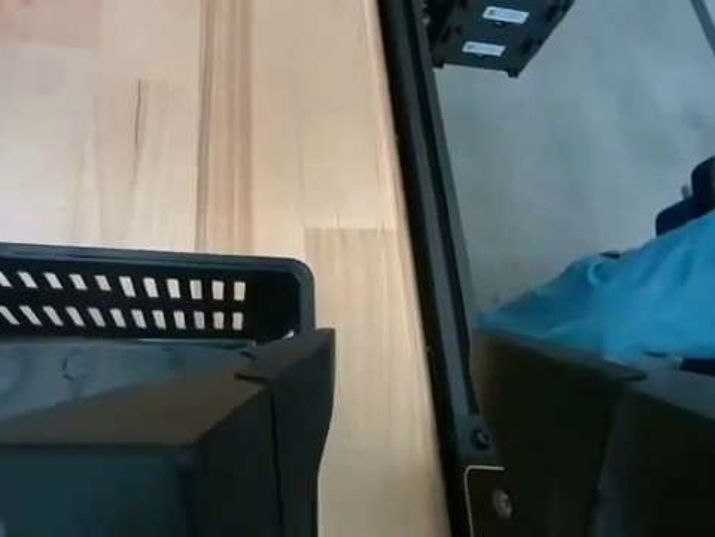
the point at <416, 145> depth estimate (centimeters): 29.0
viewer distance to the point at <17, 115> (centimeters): 25.2
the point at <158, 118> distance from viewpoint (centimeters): 28.0
